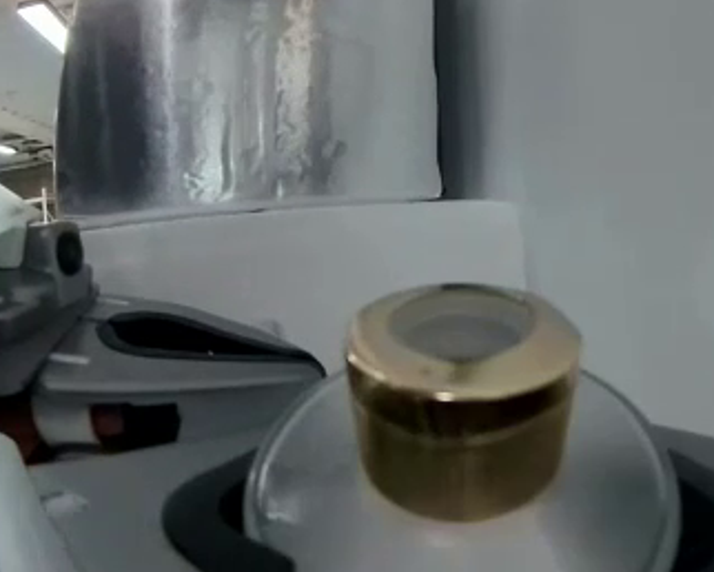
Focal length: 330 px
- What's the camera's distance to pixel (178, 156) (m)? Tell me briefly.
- It's about 0.27 metres away.
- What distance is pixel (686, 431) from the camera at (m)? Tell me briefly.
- Pixel (686, 431) sits about 0.15 metres away.
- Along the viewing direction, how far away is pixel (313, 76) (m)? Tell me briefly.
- Pixel (313, 76) sits about 0.27 metres away.
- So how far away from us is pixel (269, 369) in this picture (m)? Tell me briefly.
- Depth: 0.13 metres.
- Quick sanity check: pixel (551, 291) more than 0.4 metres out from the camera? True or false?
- False.
